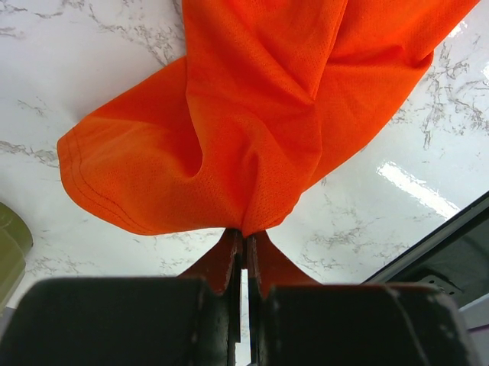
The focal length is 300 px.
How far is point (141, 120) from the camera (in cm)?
21.6
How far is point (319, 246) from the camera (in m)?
0.33
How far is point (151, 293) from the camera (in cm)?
3.3
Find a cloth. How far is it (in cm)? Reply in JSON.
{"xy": [284, 85], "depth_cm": 18.8}
